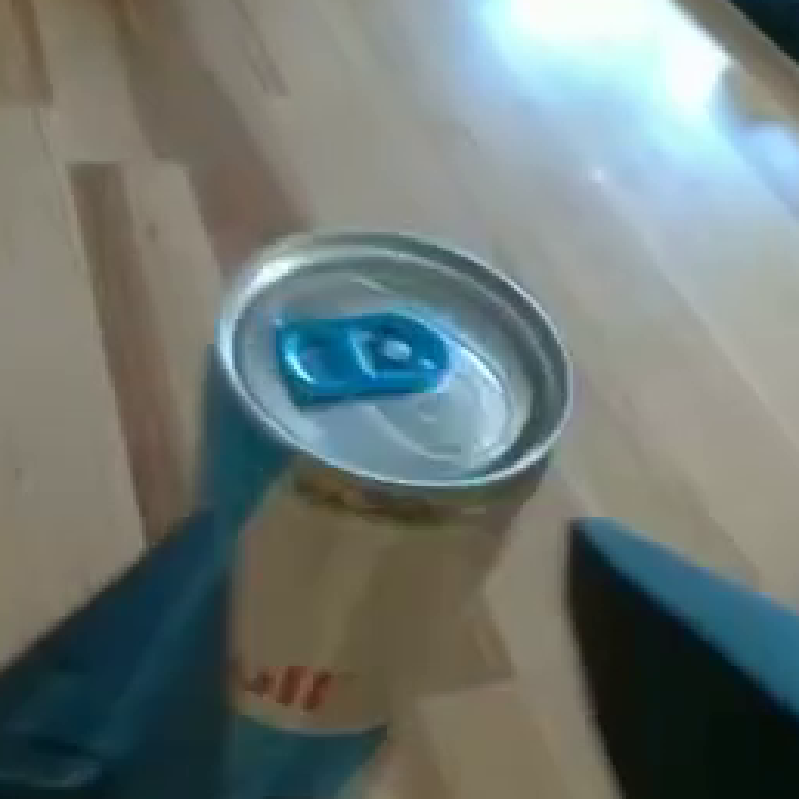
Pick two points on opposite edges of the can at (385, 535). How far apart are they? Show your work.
Physical size: about 9.1 cm
Endpoints: (385, 233), (385, 738)
Size in pixels = 738 - 233 = 505 px
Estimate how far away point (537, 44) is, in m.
0.519
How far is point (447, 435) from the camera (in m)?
0.140
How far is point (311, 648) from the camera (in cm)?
15.6
